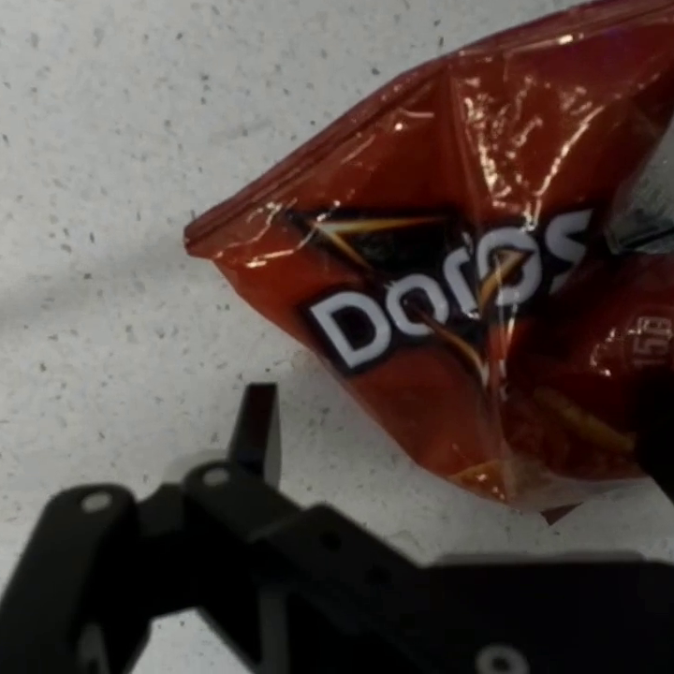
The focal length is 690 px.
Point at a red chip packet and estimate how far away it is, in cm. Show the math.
Pixel: (410, 246)
Edge pixels: (416, 68), (637, 378)
Apparent size = √((637 − 416)² + (378 − 68)²) = 381 px
True size ≈ 8.0 cm
Depth = focal length × true size / apparent size = 690 × 8.0 / 381 = 14.5 cm
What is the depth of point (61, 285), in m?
0.196
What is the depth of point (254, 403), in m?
0.144
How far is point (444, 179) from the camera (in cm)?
14.1
